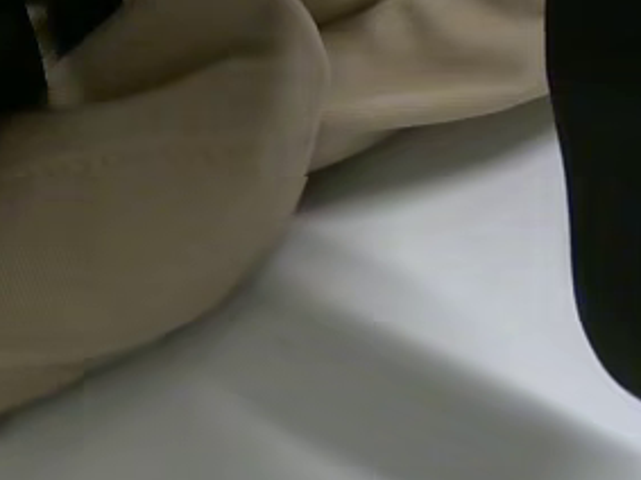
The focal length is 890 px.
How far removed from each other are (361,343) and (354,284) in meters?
0.014

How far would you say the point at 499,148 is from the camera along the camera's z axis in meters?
0.191

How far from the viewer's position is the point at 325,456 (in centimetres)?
14.3

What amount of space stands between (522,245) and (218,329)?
5.9cm

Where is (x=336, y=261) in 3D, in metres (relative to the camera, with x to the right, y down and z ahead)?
(0.003, 0.004, 0.172)

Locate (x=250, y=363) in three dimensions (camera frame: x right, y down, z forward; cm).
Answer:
(-1.3, 2.2, 15.8)

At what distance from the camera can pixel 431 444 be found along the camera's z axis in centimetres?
14.3

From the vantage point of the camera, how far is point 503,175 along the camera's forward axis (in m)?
0.184

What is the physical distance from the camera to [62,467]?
0.490 feet

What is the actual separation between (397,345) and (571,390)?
2.9cm

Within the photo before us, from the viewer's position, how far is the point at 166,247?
0.148 m

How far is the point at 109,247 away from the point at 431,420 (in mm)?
60

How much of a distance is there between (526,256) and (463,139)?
36 millimetres

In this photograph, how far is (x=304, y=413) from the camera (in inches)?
5.88

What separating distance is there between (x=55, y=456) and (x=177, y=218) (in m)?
0.047

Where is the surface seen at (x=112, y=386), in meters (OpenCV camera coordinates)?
(-0.038, 0.027, 0.159)

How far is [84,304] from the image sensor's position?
5.76 inches

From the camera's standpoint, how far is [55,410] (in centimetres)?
15.8
